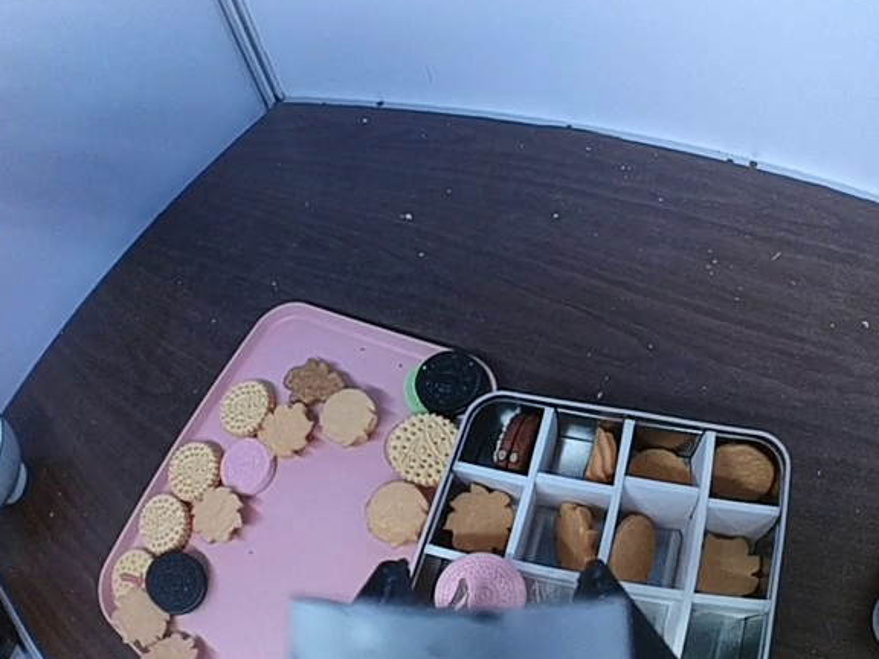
(1) If the grey divided box at pixel 718,633 were shoved to the right across the picture, would it head toward the middle or the edge?
Solution: the edge
(2) Sliding the grey divided box at pixel 718,633 straight sideways out of the frame, which way is the longer trip, left or right?
Solution: left
